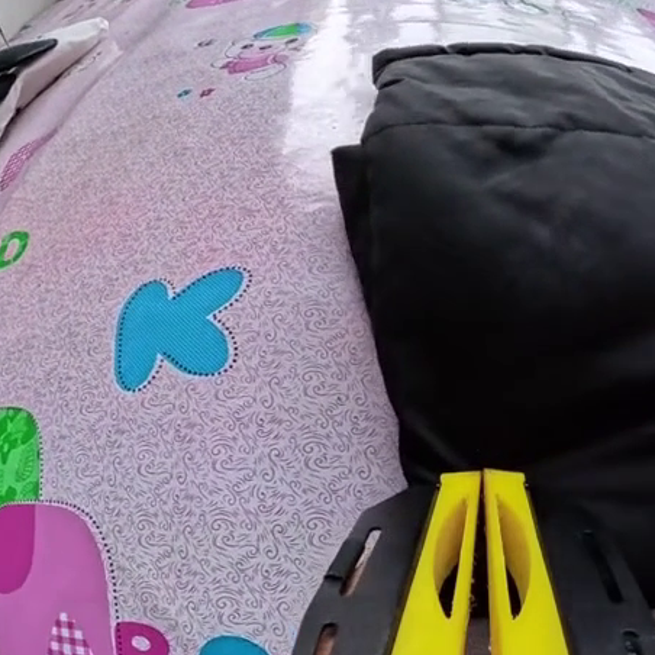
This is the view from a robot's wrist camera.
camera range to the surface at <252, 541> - 17cm
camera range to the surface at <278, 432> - 19cm
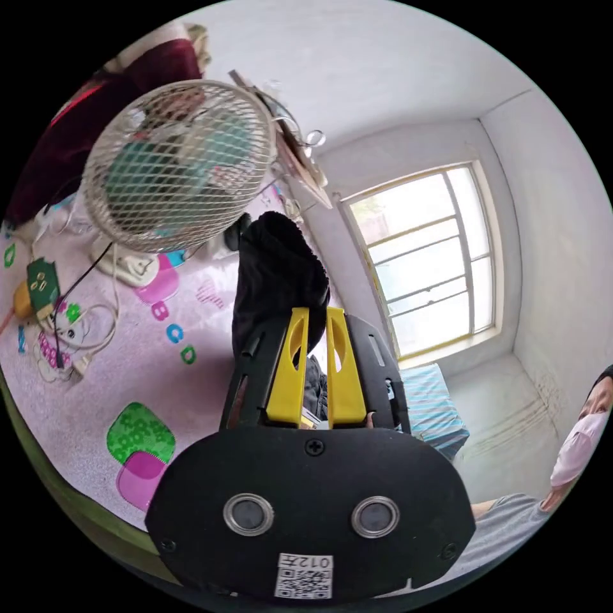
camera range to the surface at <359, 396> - 7cm
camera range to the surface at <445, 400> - 149cm
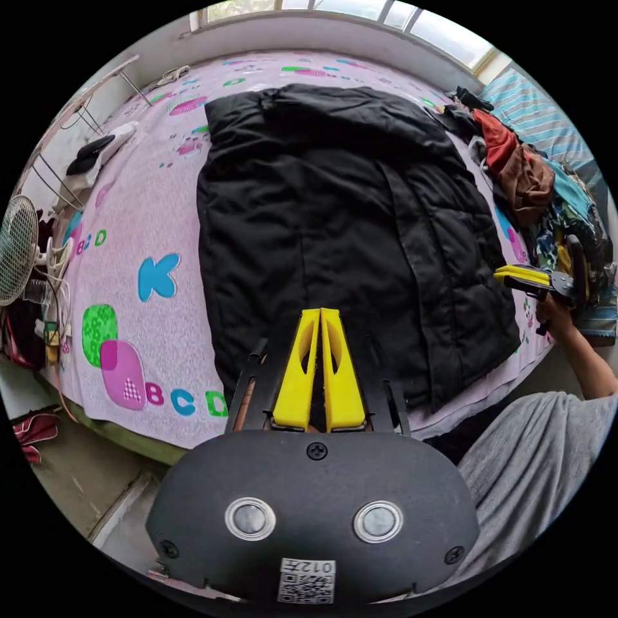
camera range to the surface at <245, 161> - 18cm
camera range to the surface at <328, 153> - 19cm
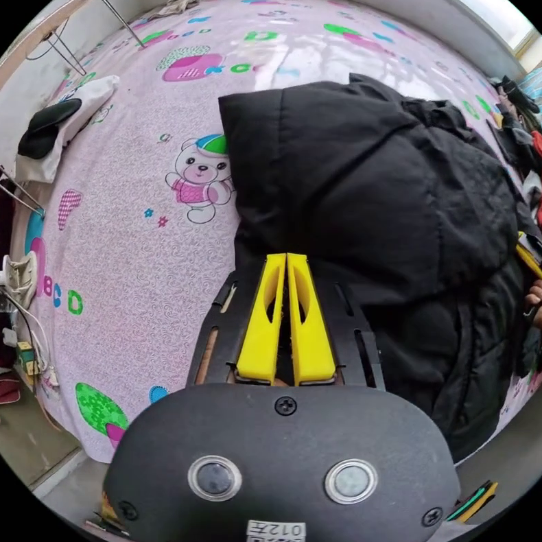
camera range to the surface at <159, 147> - 22cm
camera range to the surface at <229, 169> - 21cm
